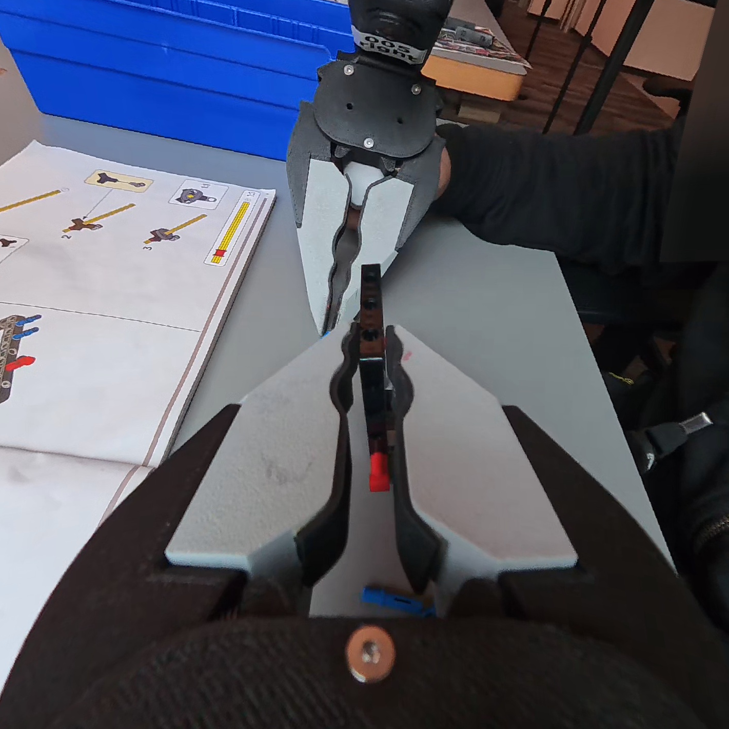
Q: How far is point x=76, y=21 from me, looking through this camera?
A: 33.5cm
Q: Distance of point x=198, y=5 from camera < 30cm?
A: No
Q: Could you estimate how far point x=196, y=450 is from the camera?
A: 8.4cm
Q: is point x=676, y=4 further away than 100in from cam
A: Yes
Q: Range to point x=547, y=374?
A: 26.7cm
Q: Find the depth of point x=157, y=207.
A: 31.8cm
